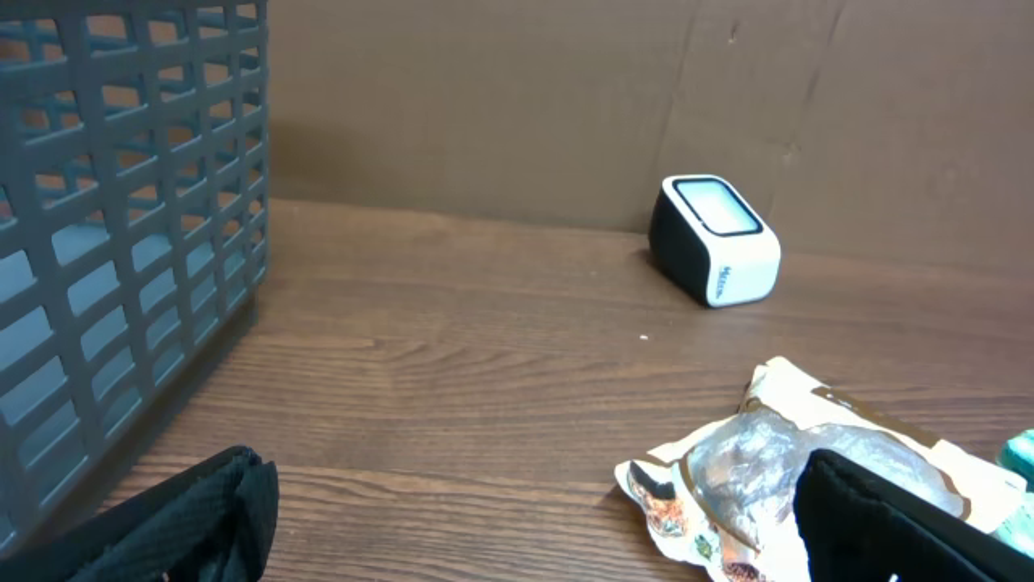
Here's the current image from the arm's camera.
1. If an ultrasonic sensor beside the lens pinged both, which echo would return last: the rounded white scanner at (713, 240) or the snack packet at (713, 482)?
the rounded white scanner
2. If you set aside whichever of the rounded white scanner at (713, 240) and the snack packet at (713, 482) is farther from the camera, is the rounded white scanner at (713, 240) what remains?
no
